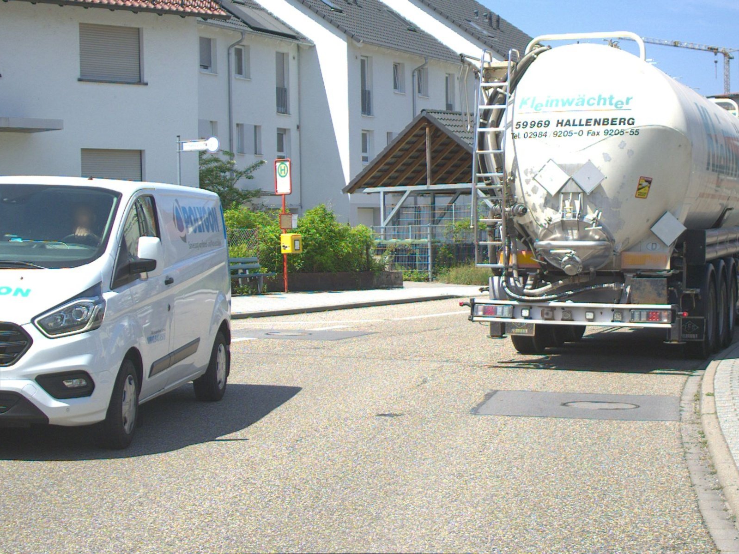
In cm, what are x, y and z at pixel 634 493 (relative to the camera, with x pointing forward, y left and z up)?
(970, -162, -131)

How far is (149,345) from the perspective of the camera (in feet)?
37.5

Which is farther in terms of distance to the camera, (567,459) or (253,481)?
(567,459)

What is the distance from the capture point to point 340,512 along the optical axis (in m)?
8.94

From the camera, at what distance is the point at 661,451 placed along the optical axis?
38.0ft

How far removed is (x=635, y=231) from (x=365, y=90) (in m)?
40.6

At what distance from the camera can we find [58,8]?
112 ft

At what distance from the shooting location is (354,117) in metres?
57.6

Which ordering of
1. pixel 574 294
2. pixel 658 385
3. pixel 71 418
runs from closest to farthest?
pixel 71 418 < pixel 658 385 < pixel 574 294

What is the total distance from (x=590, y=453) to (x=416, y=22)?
55739 mm

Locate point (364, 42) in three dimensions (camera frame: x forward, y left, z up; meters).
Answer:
(57.61, 0.18, 8.47)

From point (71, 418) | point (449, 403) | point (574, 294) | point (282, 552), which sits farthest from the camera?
point (574, 294)

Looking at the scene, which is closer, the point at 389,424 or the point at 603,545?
the point at 603,545

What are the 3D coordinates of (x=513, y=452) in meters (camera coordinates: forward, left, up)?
(11.45, -1.04, -1.26)

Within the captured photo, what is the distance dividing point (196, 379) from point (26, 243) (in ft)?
5.94

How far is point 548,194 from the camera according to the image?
58.1ft

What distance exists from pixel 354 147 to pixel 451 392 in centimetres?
4248

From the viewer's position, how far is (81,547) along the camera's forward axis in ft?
25.3

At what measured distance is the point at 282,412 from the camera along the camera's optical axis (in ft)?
45.0

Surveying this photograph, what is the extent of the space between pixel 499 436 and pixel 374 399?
2779 mm

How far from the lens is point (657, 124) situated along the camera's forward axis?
17.4 meters

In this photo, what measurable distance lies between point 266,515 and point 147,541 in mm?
967

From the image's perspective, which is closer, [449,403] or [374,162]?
[449,403]
